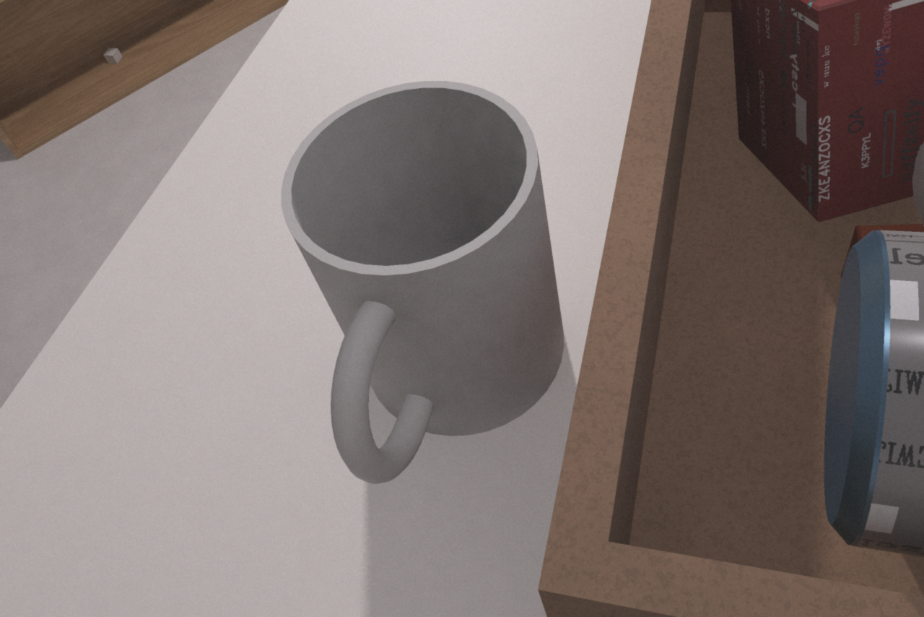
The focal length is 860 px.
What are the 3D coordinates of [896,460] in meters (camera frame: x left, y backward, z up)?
(-0.086, -0.170, -0.030)

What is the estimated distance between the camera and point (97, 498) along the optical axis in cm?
30.2

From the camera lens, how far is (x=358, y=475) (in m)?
0.236

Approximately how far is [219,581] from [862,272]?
0.690 ft

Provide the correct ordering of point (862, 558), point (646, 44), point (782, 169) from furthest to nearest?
point (782, 169) > point (646, 44) > point (862, 558)

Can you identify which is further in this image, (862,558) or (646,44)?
(646,44)

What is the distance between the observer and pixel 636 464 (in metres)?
0.251

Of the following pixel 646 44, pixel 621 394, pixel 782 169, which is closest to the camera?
pixel 621 394

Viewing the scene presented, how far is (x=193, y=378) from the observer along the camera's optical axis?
0.324 metres

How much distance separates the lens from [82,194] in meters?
1.540

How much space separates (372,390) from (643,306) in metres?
0.122

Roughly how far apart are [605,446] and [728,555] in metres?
0.079

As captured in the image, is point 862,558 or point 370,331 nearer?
point 370,331

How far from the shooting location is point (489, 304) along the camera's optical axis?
0.237 m

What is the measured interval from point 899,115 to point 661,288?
0.293ft

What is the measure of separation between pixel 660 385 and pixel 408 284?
10.7cm

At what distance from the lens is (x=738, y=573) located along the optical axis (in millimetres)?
177

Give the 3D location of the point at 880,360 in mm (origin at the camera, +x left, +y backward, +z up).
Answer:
(-83, -171, -10)

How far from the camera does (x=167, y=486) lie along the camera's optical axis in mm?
299

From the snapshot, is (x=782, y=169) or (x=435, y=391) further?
(x=782, y=169)

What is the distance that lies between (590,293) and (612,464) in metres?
0.126

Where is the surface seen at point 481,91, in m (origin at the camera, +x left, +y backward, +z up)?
(-0.006, -0.251, 0.063)

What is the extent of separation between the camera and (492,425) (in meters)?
0.288
